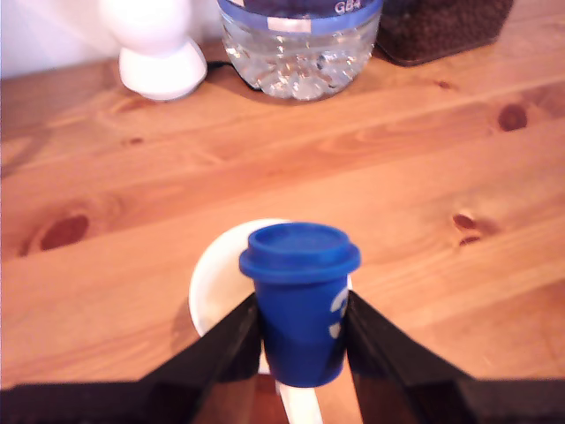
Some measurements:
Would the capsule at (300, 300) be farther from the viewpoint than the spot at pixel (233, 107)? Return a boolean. false
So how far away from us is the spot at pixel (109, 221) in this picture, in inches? Approximately 12.8 in.
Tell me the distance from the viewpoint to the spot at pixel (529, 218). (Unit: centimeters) Roughly 31.5 cm.
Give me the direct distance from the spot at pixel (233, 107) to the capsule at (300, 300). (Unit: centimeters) About 32.8 cm.
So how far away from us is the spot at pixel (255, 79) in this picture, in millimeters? That's 390 mm.
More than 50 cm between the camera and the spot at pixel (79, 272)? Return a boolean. false
